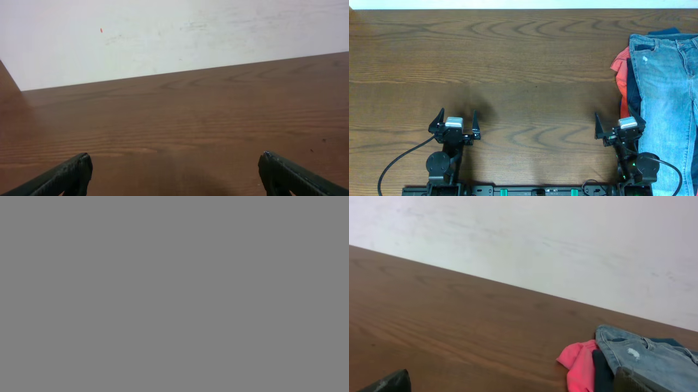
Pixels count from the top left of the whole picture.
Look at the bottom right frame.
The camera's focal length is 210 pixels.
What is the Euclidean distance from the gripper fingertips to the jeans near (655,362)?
I estimate 34.6 cm.

